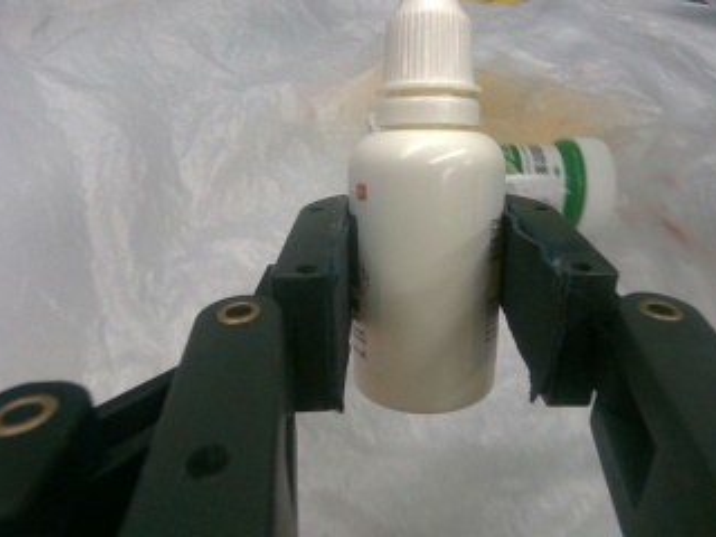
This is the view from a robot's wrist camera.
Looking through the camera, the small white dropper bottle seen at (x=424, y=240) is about 0.09 m away.
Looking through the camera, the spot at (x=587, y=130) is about 0.24 m away.
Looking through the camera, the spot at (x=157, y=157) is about 0.22 m away.
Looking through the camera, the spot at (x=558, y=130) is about 0.24 m away.
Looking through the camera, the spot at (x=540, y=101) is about 0.25 m away.
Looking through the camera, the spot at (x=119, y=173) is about 0.21 m away.
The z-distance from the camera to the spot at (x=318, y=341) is 0.08 m.
